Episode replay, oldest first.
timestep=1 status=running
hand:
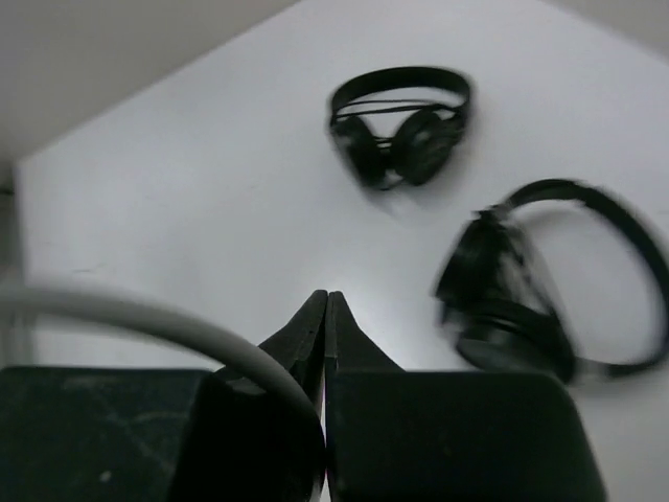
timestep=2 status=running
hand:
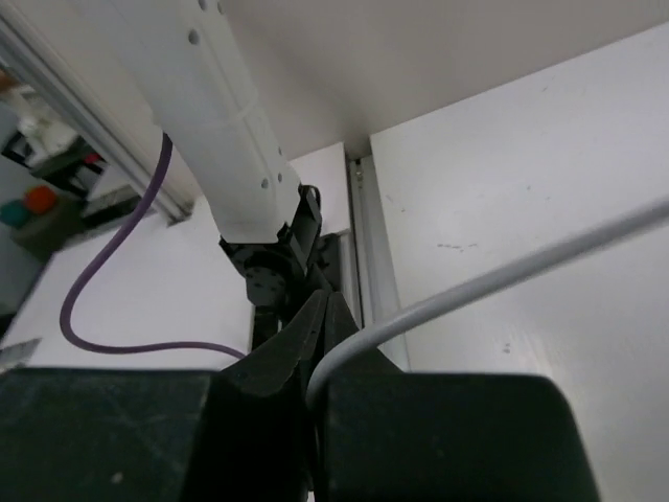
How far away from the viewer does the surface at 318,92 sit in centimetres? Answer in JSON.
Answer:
{"value_cm": 57.6}
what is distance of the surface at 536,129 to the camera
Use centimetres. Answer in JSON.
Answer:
{"value_cm": 48.4}
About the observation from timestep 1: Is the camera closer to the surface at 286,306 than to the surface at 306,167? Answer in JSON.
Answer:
{"value": true}
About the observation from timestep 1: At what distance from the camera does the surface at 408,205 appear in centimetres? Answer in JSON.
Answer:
{"value_cm": 39.4}
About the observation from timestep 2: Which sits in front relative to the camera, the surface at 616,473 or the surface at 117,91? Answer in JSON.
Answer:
{"value": "surface at 616,473"}
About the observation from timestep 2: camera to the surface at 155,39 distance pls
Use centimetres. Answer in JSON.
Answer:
{"value_cm": 20.8}
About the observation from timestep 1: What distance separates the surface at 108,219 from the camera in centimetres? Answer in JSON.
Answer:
{"value_cm": 48.3}
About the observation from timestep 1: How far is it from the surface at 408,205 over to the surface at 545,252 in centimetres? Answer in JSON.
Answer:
{"value_cm": 12.7}
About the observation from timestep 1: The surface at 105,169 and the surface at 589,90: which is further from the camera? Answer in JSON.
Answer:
{"value": "surface at 105,169"}
